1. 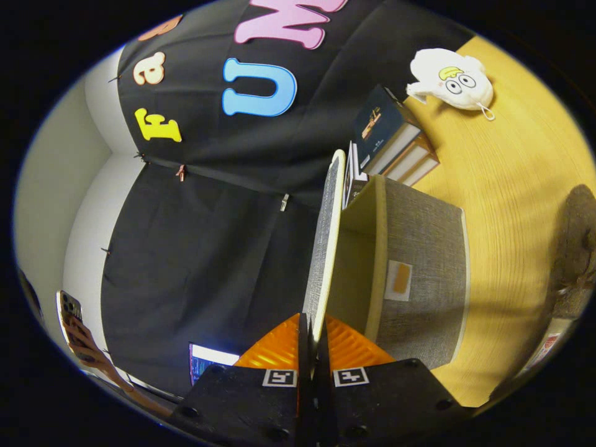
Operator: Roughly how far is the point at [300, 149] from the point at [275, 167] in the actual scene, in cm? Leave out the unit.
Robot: 21.1
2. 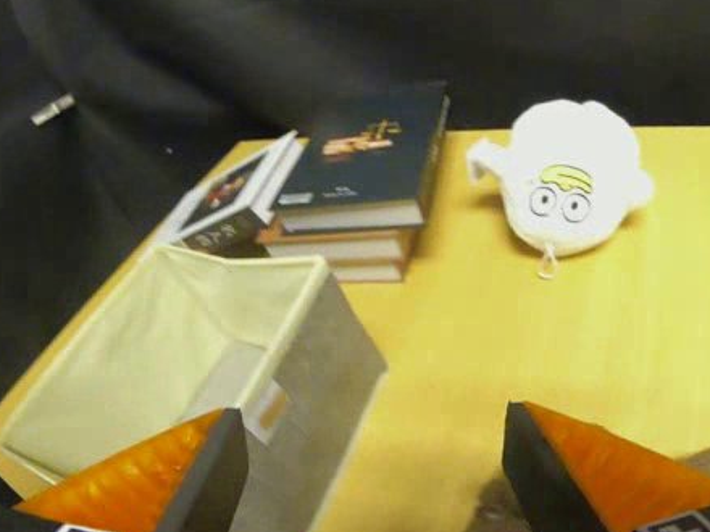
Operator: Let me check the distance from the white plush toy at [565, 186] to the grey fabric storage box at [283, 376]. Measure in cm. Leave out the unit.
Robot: 32.5
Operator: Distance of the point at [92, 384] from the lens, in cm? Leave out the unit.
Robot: 42.3
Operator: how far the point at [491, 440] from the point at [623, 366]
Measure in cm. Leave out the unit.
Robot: 13.1
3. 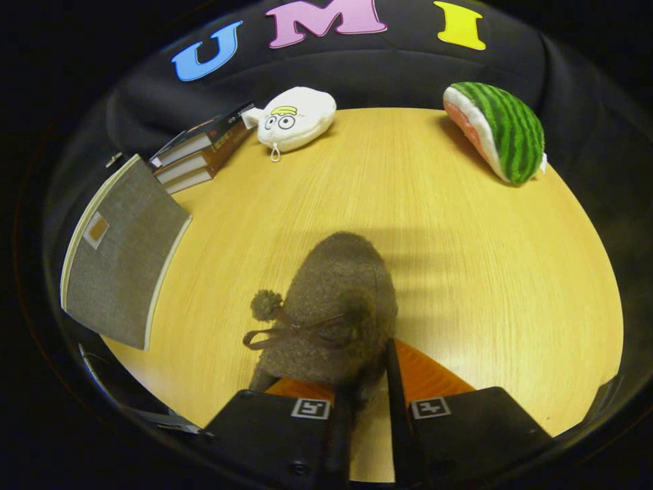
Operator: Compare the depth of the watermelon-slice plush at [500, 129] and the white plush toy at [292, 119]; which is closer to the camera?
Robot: watermelon-slice plush
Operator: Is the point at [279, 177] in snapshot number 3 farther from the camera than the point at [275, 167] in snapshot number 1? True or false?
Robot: false
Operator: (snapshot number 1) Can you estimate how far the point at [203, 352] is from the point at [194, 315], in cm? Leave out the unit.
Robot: 29.5
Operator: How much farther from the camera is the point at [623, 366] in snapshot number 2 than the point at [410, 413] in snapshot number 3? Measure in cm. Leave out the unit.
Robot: 34.4
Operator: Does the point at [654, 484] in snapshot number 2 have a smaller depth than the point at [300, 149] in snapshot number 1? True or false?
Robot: true
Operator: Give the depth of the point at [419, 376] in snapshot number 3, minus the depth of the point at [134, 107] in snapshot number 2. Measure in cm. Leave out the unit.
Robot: -97.4
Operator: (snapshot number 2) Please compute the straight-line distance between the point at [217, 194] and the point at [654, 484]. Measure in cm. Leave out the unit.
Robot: 67.1
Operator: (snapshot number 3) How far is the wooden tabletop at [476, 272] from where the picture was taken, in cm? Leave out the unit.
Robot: 17.4
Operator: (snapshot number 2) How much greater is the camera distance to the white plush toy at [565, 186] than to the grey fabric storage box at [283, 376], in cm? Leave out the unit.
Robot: 13.2
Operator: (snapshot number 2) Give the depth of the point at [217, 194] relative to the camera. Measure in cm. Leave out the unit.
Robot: 69.3
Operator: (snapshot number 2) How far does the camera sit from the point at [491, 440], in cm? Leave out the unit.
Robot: 39.7
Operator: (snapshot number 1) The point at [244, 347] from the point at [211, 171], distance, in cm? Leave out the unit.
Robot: 122.7
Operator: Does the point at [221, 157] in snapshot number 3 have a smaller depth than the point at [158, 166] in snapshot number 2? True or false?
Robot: true
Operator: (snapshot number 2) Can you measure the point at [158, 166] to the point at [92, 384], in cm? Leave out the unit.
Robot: 88.7
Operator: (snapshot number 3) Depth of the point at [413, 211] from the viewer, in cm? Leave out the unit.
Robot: 23.9
